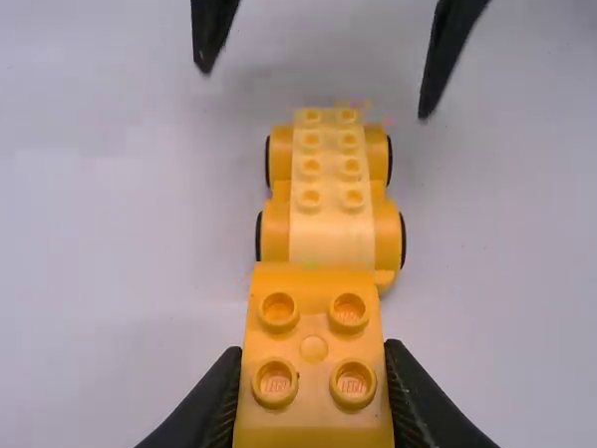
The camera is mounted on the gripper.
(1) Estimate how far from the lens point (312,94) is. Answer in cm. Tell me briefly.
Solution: I'd say 25 cm.
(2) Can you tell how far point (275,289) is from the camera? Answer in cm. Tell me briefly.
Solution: About 9 cm from the camera.
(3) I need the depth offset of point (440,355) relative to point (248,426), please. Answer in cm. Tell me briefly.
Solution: Estimated 8 cm.
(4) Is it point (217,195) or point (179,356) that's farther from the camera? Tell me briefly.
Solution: The farther one is point (217,195).
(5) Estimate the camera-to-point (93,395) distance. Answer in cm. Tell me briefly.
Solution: Roughly 15 cm.
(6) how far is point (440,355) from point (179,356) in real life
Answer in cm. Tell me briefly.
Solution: 10 cm
